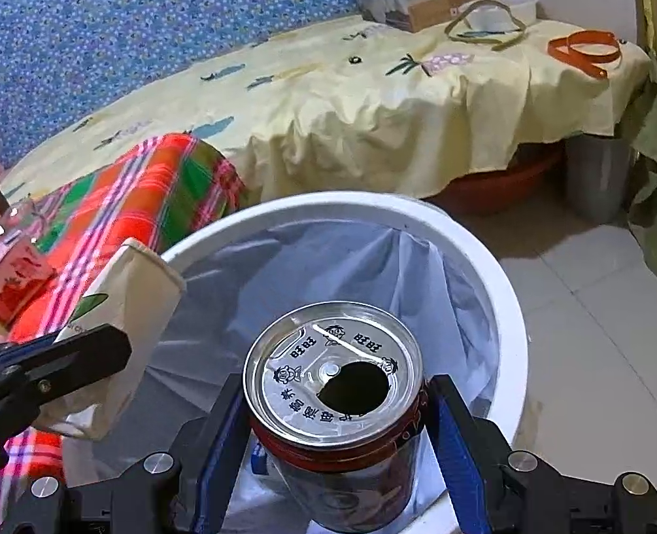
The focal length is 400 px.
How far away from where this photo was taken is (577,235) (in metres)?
0.847

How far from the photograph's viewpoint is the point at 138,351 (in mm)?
141

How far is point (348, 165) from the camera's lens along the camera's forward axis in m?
0.626

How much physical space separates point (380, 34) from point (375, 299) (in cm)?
106.8

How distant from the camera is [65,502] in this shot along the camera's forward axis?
59 mm

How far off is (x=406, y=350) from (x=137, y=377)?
107mm

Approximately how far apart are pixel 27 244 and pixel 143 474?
0.999ft

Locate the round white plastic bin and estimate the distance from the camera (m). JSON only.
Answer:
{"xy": [503, 303], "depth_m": 0.159}

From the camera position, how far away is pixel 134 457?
193 millimetres

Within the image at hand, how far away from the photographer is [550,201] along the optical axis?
957mm

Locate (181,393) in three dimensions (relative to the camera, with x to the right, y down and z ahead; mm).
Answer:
(-104, 88, 262)

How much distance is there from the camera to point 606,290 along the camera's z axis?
71.6 cm

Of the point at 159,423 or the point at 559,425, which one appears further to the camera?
the point at 559,425

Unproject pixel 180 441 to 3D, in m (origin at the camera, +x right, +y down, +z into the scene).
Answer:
(-0.034, 0.040, 0.083)

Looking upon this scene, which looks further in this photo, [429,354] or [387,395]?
[429,354]

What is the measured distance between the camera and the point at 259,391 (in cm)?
9.9

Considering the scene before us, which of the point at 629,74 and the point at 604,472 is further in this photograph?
the point at 629,74

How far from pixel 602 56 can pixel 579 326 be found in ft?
1.725
